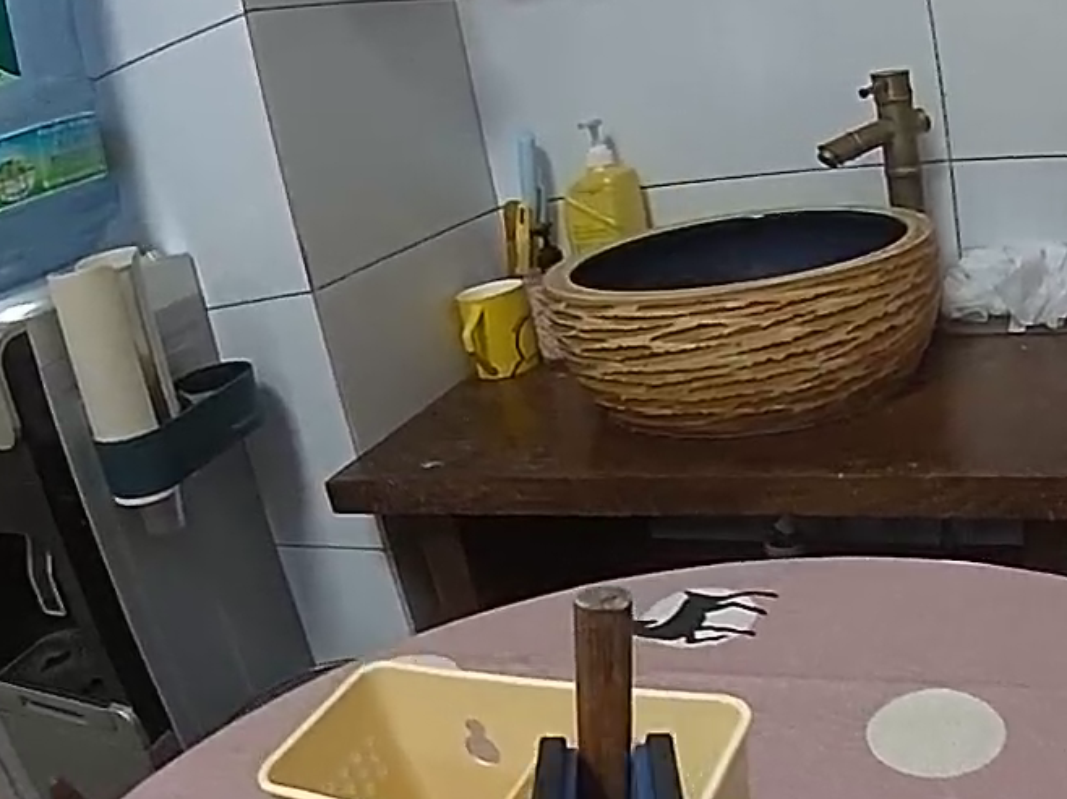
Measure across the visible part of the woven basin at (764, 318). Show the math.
Physical size: about 34.3 cm
Edges: (558, 343), (937, 305)
Size in pixels = sqrt((937 - 558)^2 + (343 - 305)^2) = 381 px
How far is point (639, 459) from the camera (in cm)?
87.4
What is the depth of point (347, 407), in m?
1.03
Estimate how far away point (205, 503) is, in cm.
104.8
